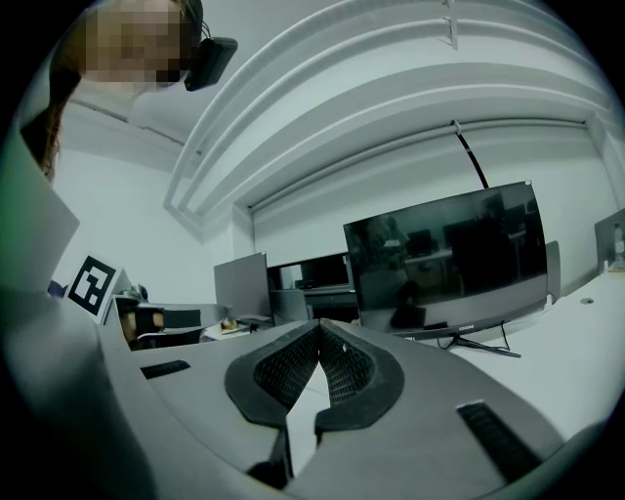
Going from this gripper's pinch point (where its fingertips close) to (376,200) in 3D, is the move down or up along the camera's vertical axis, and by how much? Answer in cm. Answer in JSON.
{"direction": "up", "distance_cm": 34.3}

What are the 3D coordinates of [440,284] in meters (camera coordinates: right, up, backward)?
(0.313, -0.087, -0.311)

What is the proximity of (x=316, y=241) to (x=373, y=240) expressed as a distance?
0.605m

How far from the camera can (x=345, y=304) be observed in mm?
924

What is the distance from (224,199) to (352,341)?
1652mm

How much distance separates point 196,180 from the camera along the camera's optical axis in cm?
102.4

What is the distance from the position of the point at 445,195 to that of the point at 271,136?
1.114m

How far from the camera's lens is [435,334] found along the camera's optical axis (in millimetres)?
312

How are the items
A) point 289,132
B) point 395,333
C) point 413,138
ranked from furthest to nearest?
point 289,132 → point 413,138 → point 395,333

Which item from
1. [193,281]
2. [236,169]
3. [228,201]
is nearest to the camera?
[236,169]

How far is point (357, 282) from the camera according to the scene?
0.420m

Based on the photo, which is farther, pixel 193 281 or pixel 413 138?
pixel 193 281

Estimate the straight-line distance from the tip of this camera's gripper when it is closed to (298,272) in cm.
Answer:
105.5

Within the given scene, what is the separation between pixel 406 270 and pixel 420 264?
1.57 inches

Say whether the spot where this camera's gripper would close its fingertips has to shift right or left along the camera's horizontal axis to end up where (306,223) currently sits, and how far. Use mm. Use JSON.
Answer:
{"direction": "left", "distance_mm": 85}

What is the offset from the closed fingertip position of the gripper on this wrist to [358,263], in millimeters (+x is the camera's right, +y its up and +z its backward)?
(122, 17, -312)

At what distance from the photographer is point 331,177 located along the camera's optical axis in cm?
93.7

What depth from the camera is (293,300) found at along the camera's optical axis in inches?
27.29

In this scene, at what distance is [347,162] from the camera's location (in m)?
0.857

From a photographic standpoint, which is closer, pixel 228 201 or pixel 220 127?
pixel 228 201

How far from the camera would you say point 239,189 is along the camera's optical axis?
1.134m

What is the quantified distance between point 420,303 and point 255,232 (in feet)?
4.382

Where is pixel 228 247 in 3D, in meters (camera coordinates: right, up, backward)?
(-0.805, 0.028, -1.178)

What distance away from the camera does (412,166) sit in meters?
0.690

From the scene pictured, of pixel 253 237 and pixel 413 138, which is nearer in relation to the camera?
pixel 413 138

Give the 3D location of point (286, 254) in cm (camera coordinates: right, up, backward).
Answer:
(-24.8, -2.8, -110.3)

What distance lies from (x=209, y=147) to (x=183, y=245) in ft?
4.798
